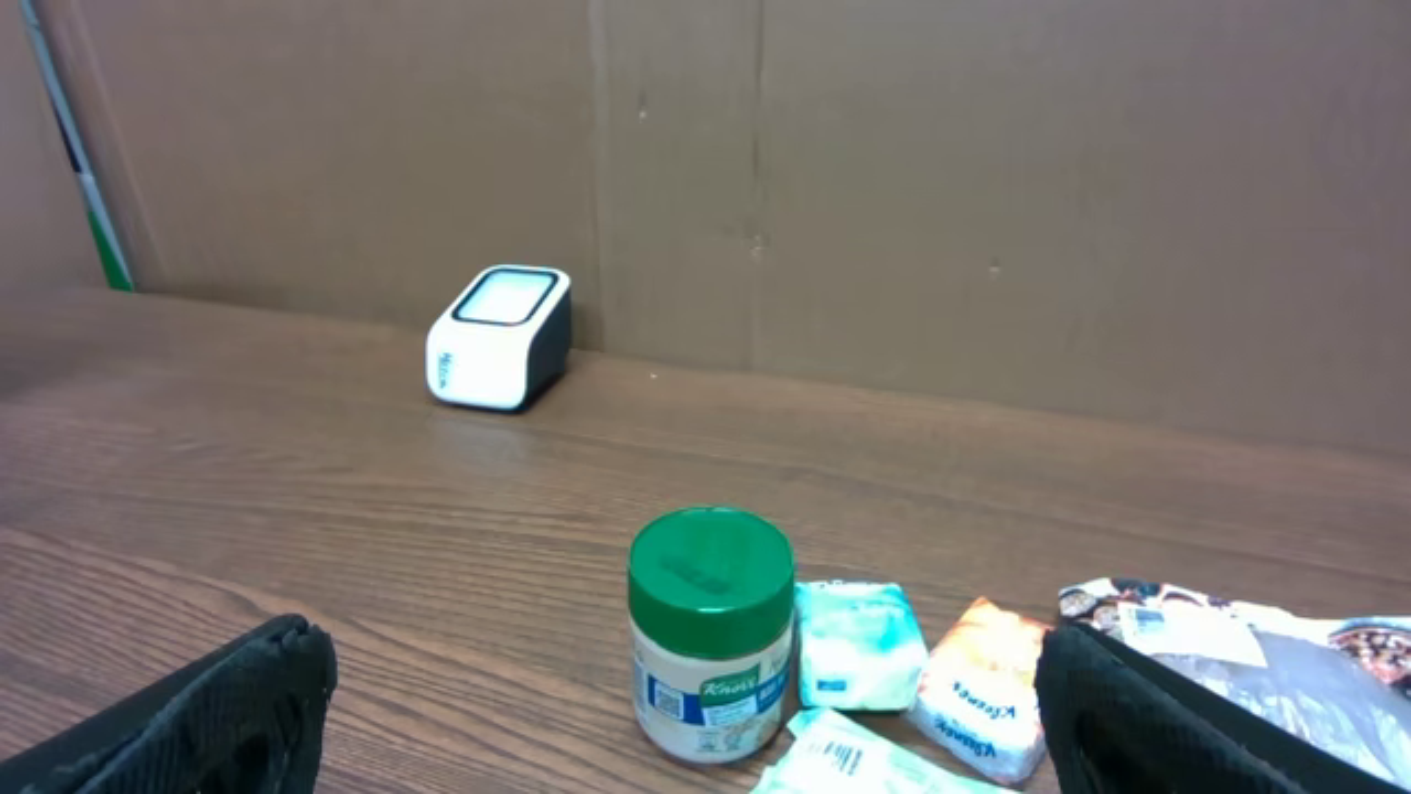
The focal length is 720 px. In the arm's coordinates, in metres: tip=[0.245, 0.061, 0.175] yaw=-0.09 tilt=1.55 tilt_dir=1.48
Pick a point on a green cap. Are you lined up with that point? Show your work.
Green cap: pixel (713, 554)
Going straight down, the gripper lands: below the picture
Error right in the picture ≈ 0.005 m
Error up in the picture ≈ 0.151 m
Picture right, in the arm's axes = (cos(yaw), sin(yaw)) = (cos(-0.09), sin(-0.09)) = (0.996, -0.090)
Picture up, in the arm's axes = (-sin(yaw), cos(yaw)) = (0.090, 0.996)
Move = error right · picture right + error up · picture up = 0.005 · (0.996, -0.090) + 0.151 · (0.090, 0.996) = (0.019, 0.150) m
New position = tip + move = (0.245, 0.061) + (0.019, 0.150) = (0.264, 0.211) m
Distance to move = √(0.019² + 0.150²) = 0.151 m
Lined up (within 0.02 m)? 0.151 ≥ 0.02, so no
